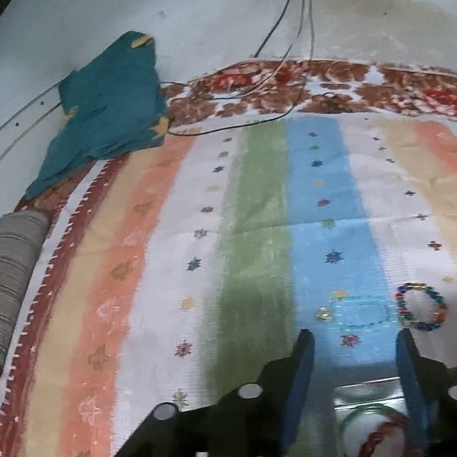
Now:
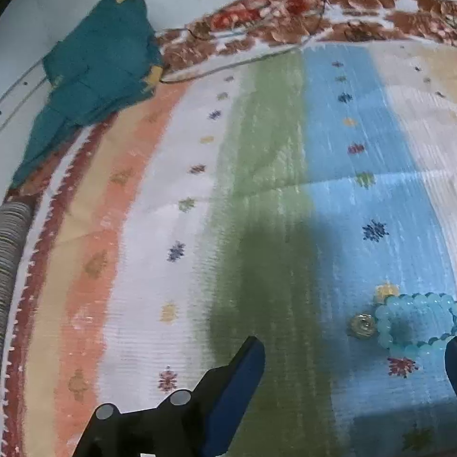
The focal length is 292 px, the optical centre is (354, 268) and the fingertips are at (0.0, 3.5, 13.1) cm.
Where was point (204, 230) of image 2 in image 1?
[214, 251]
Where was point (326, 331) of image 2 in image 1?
[299, 316]
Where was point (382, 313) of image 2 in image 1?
[337, 307]
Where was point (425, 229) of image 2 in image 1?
[368, 256]
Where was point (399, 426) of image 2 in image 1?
[348, 379]
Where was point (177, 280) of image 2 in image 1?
[194, 283]
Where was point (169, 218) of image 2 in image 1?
[186, 242]
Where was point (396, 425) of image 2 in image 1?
[345, 378]
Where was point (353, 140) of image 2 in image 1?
[321, 196]
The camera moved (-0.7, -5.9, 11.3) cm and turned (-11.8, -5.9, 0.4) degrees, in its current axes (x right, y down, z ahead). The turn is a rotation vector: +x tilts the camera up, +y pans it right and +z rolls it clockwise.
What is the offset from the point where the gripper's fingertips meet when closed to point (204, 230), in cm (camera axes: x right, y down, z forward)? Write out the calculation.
Same point in image 1: (214, 251)
Lens distortion: large, but it mostly cancels out here
Without the rotation = (214, 251) rotated by (11.8, 5.9, -0.4) degrees = (245, 192)
Disparity in x = 245 - 204 = 41 px
Pixels from centre = 245 - 354 = -109 px
Depth = (focal length × move right - pixels from centre × move ahead) / disparity = (292 × (-0.7) - (-109) × 11.3) / 41 = (-204.4 - (-1231.7)) / 41 = 1027.3 / 41 = 25.1 cm
Right of the camera ≈ -14.4 cm
Down from the camera ≈ -3.6 cm
From the fingertips = (right, down, depth) - fingertips = (-14.4, -3.6, 25.1) - (0.0, 3.5, 13.1) = (-14.4, -7.1, 12.0) cm
Between the fingers? no
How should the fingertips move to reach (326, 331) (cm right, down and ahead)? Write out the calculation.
Same point in image 1: (299, 316)
Lens distortion: small
Without the rotation = (299, 316) rotated by (11.8, 5.9, -0.4) degrees = (330, 255)
Disparity in y = 255 - 331 = -76 px
Pixels from centre = 255 - 268 = -13 px
Depth = (focal length × move down - pixels from centre × move ahead) / disparity = (292 × (-5.9) - (-13) × 11.3) / (-76) = (-1722.8 - (-146.9)) / (-76) = -1575.9 / (-76) = 20.7 cm
Right of the camera = (x - centre x) × depth / focal length = (326 - 354) × 20.7 / 292 = -2.0 cm
Down from the camera = (y - centre y) × depth / focal length = (331 - 268) × 20.7 / 292 = 4.5 cm
From the fingertips = (right, down, depth) - fingertips = (-2.0, 4.5, 20.7) - (0.0, 3.5, 13.1) = (-2.0, 1.0, 7.6) cm
Between the fingers? no
